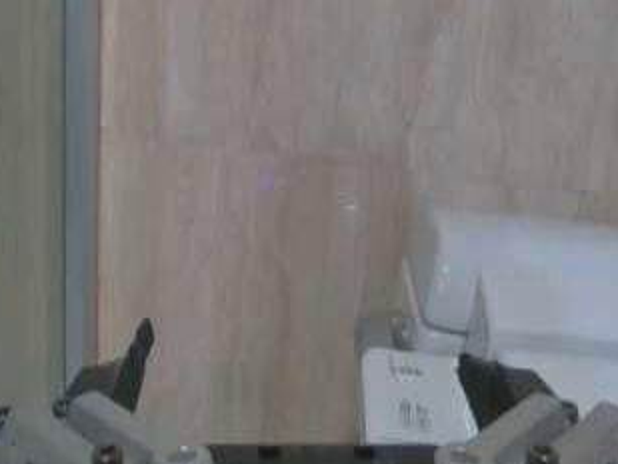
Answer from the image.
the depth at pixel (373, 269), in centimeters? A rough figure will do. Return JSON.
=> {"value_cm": 78}
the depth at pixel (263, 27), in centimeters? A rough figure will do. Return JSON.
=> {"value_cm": 71}
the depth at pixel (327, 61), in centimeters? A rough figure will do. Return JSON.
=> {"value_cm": 72}
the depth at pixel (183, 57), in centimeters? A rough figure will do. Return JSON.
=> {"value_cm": 71}
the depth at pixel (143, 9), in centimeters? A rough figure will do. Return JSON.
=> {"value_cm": 70}
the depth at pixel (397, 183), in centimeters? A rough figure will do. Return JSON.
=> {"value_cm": 76}
